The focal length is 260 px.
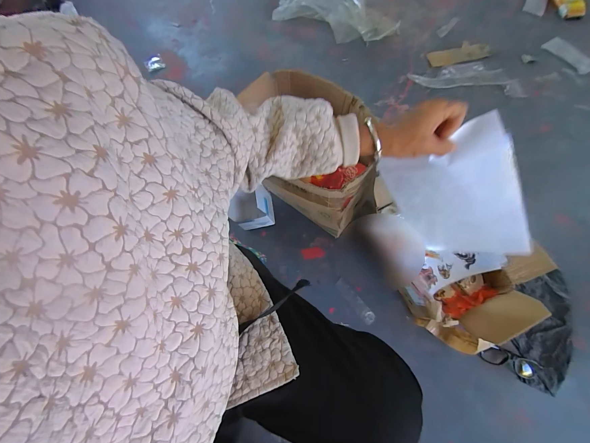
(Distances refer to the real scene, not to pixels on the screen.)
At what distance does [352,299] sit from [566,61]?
1.288m

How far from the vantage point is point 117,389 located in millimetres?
171

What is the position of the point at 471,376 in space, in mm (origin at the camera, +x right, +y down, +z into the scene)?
(435, 380, 654)

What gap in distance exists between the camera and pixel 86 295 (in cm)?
15.1

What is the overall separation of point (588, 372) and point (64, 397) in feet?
3.254

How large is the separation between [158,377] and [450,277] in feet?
1.961

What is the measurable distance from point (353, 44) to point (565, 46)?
0.859 metres

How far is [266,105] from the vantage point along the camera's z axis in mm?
328

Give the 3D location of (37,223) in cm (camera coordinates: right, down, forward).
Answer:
(-12.8, 0.1, 13.2)

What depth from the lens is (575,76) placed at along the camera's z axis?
1.014 meters

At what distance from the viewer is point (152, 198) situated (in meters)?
0.182

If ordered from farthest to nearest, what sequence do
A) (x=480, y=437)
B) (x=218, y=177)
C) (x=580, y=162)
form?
(x=580, y=162) > (x=480, y=437) > (x=218, y=177)

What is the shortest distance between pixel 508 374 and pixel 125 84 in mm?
912

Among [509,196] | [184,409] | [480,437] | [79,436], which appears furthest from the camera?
[480,437]

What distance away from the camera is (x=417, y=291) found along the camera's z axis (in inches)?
18.94

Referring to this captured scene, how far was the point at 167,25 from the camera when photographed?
1209 millimetres

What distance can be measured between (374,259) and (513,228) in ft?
1.231

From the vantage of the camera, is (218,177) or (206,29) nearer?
(218,177)

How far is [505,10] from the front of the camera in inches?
46.20

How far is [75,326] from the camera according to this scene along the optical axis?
149mm

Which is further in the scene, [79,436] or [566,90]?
[566,90]

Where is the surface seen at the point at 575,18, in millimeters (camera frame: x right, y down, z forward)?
(1219, -883, 1147)

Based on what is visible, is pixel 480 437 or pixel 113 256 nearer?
pixel 113 256
